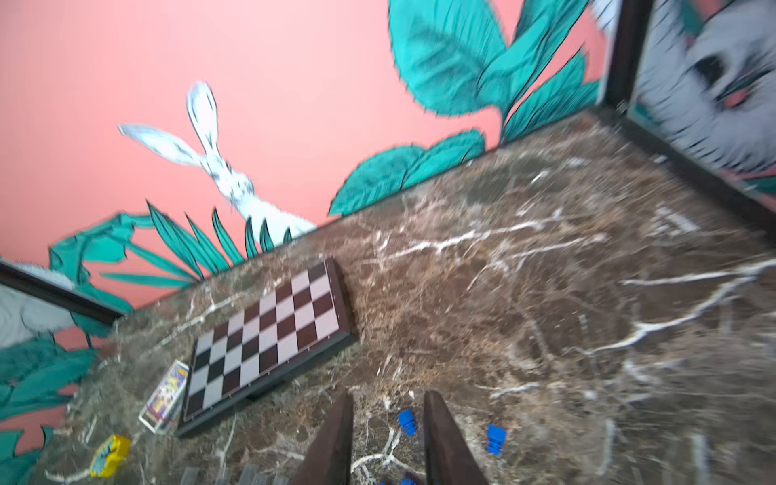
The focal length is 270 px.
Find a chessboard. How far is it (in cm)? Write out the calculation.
Position in the image: (292, 330)
Opposite edges: (185, 389), (344, 297)
Apparent span = sqrt((344 - 185)**2 + (389 - 297)**2) = 184 px
Real span ~ 28.0 cm
Distance from the camera = focal length * real span / apparent span = 270 * 28.0 / 184 = 41.1 cm
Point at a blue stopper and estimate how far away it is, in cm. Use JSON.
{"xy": [405, 416], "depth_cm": 28.7}
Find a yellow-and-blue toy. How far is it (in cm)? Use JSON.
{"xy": [111, 452], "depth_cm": 42.3}
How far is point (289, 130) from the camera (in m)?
0.46
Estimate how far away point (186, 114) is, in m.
0.43
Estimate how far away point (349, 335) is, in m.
0.36
